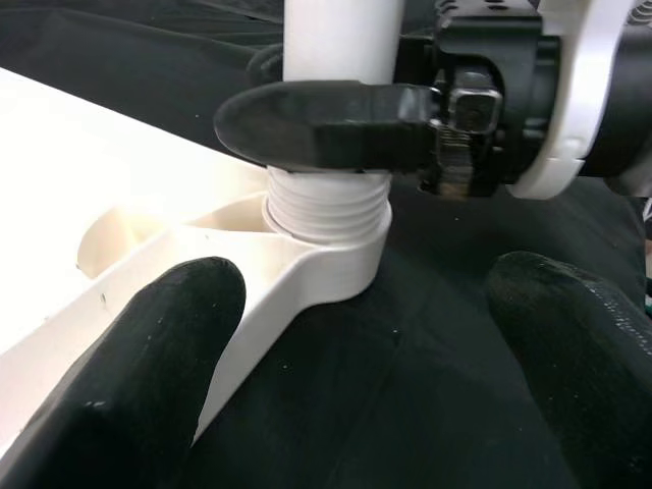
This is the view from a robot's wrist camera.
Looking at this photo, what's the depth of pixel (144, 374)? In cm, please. Depth: 6.1 cm.
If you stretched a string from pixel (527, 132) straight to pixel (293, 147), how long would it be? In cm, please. Estimated: 6.5 cm.
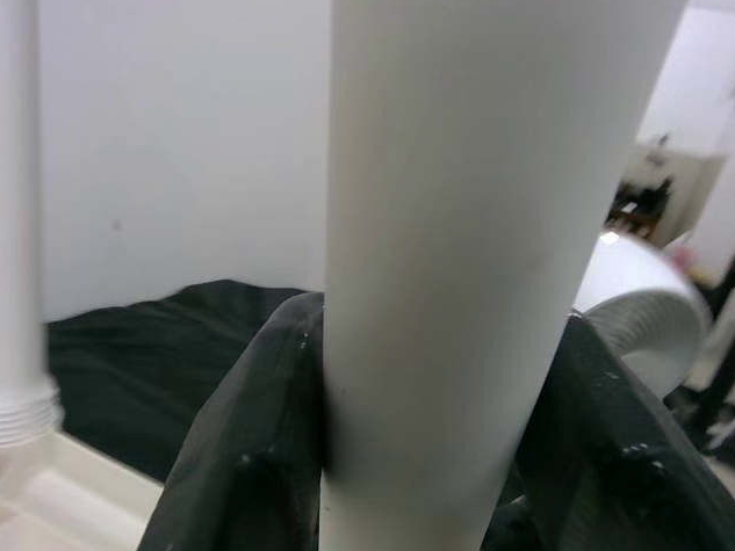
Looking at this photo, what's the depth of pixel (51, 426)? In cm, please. Depth: 31.4 cm.
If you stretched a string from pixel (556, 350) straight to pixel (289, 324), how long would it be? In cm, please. Estimated: 3.9 cm.
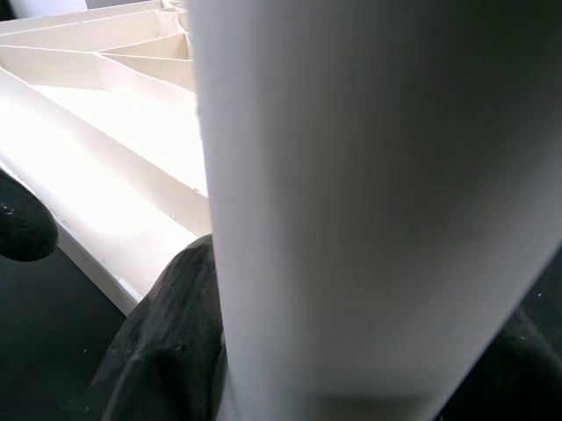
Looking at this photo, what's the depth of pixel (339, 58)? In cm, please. Depth: 4.0 cm.
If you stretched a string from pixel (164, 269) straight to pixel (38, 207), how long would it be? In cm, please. Estimated: 5.7 cm.
